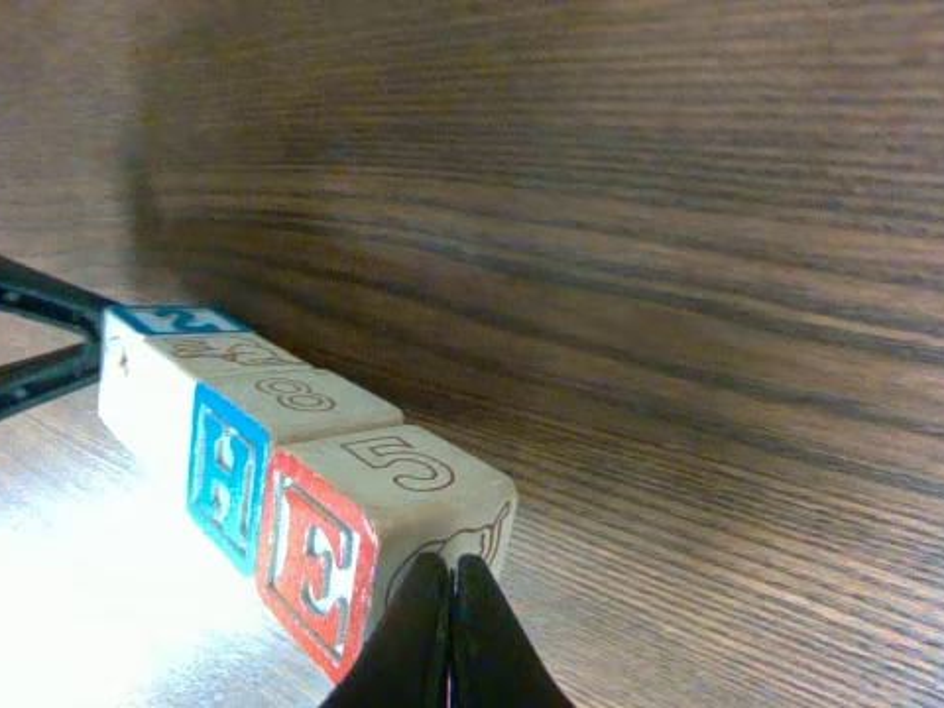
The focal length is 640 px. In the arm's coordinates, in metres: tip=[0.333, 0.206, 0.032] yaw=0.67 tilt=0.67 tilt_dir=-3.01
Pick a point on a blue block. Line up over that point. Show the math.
Blue block: pixel (156, 321)
Going straight down, the gripper lands at: (570, 501)
Gap right in the image ≈ -0.106 m
Gap up in the image ≈ 0.035 m
Image right, in the arm's axes = (cos(yaw), sin(yaw)) = (cos(0.67), sin(0.67)) = (0.784, 0.621)
Image up, in the arm's axes = (-sin(yaw), cos(yaw)) = (-0.621, 0.784)
Move = gap right × image right + gap up × image up = -0.106 × (0.784, 0.621) + 0.035 × (-0.621, 0.784) = (-0.105, -0.038) m
New position = tip + move = (0.333, 0.206) + (-0.105, -0.038) = (0.228, 0.168) m
Distance to move = √((-0.105)² + (-0.038)²) = 0.112 m
Lined up already (within 0.02 m)? 0.112 ≥ 0.02, so no
